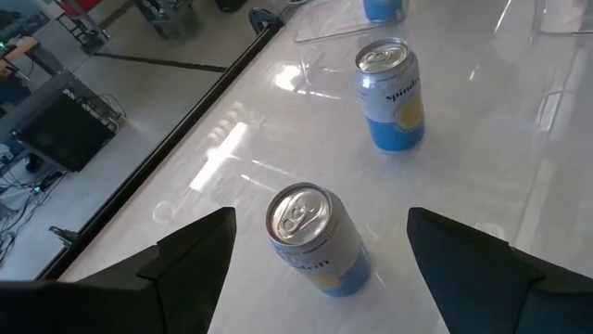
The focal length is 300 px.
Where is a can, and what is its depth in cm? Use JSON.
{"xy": [316, 239], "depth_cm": 21.2}
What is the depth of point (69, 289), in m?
0.039
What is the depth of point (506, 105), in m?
0.353
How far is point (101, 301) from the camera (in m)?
0.045
